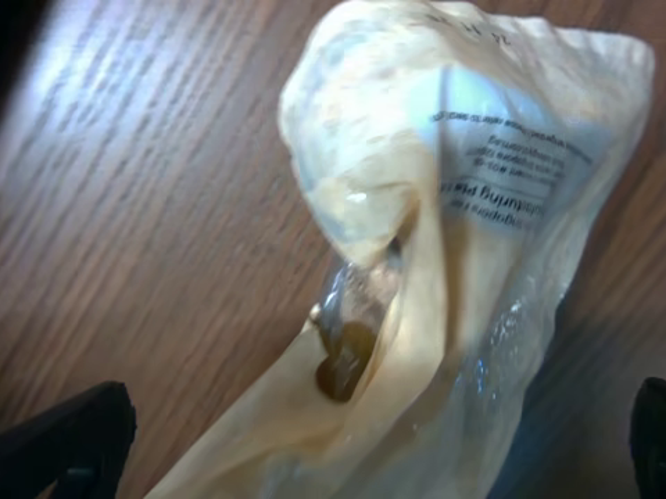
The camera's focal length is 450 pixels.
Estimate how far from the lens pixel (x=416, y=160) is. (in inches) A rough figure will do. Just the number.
4

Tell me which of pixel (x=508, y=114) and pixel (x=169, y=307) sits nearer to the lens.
pixel (x=508, y=114)

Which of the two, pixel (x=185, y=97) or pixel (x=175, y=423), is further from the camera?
pixel (x=175, y=423)

